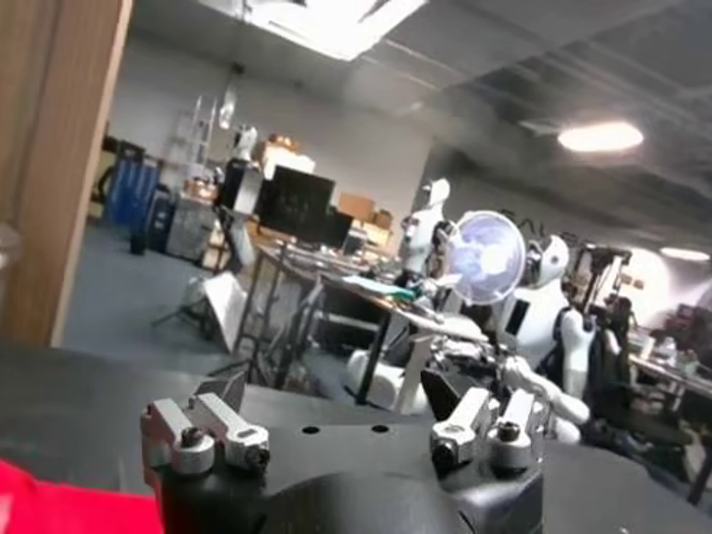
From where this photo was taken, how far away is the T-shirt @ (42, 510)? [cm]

Roughly 30.7 cm from the viewpoint.

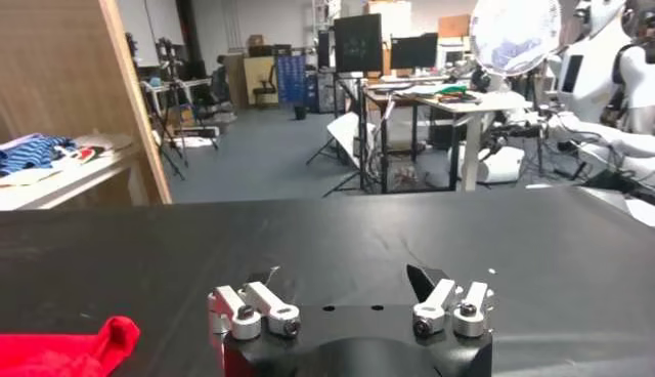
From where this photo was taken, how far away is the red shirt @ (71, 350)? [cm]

Roughly 30.1 cm from the viewpoint.

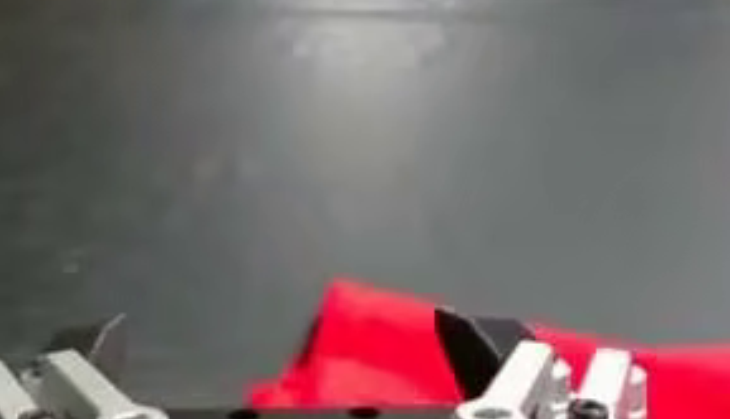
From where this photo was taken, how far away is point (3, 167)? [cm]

Roughly 37.4 cm from the viewpoint.

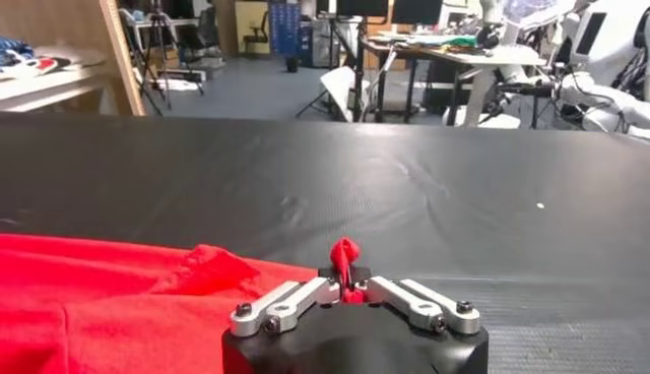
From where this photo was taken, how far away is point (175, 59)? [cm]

Roughly 505.1 cm from the viewpoint.

